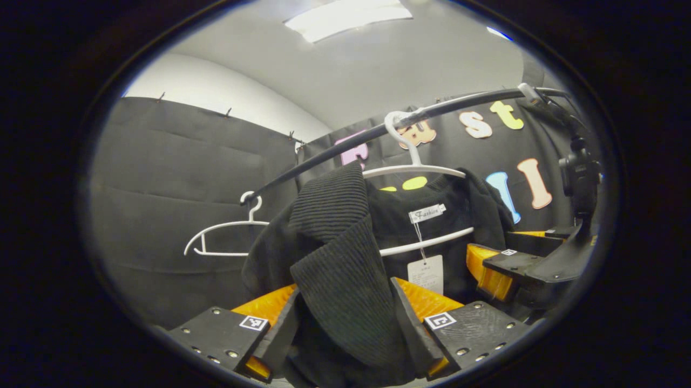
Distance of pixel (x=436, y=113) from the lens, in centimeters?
approximately 19.1 cm

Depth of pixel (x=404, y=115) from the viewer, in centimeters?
approximately 20.9 cm

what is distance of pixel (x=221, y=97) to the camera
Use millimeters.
approximately 1081 mm

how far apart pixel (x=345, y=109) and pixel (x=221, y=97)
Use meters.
approximately 1.810 m

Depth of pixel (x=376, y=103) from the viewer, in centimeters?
approximately 218.6 cm

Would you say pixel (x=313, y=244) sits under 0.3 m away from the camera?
yes

